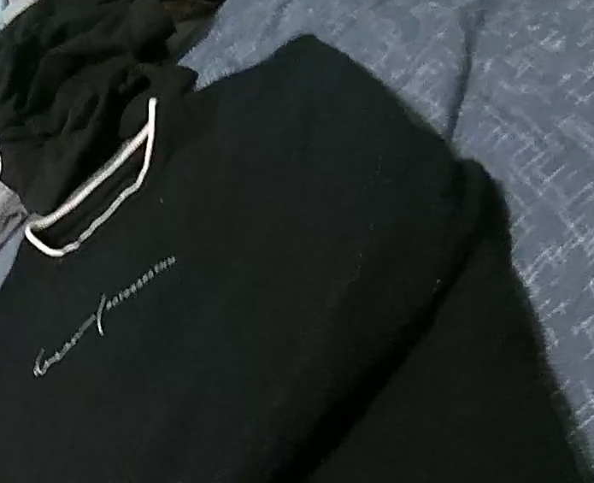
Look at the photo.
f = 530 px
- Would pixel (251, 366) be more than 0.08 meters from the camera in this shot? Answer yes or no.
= Yes.
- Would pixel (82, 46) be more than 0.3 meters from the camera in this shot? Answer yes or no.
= Yes.
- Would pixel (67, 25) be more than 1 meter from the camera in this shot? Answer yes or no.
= No.
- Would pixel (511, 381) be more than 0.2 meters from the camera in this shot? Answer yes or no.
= No.
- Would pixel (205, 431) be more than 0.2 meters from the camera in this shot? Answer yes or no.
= No.
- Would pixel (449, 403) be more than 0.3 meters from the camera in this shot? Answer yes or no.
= No.
